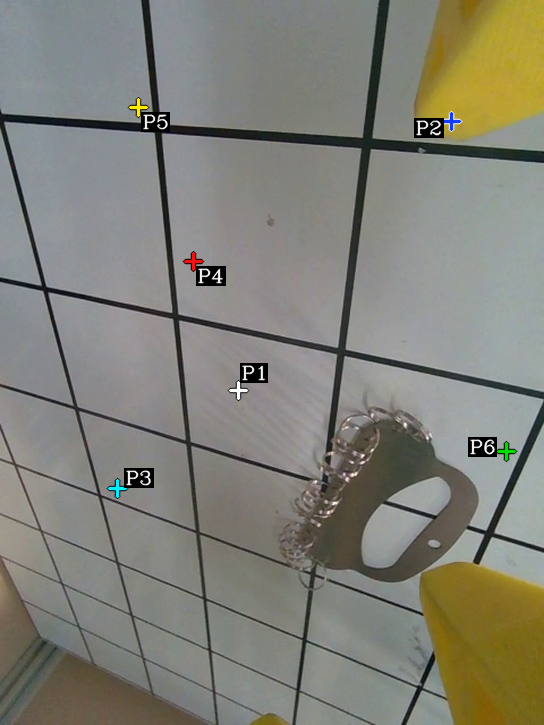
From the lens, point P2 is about 9 cm away.
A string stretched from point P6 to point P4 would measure 19 cm.
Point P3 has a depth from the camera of 38 cm.
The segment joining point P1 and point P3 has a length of 18 cm.
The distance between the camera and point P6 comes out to 23 cm.
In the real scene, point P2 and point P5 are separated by 17 cm, point to point.
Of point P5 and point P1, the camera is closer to point P5.
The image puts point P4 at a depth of 24 cm.
